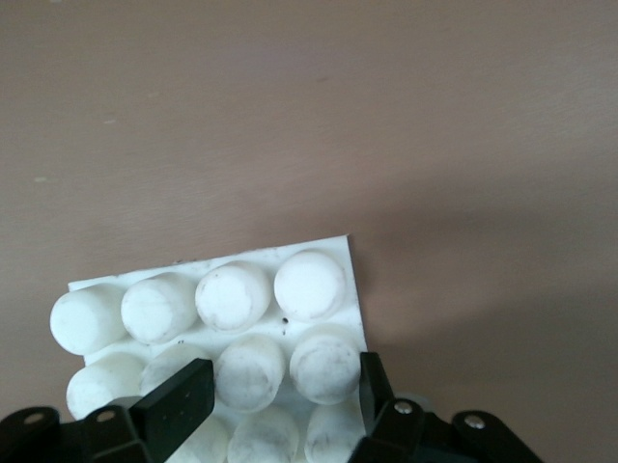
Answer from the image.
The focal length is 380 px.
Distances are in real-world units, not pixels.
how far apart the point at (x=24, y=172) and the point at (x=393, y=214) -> 17.2 cm.
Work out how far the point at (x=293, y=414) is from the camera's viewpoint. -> 15.1 cm.
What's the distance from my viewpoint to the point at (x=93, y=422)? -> 10.3 cm.
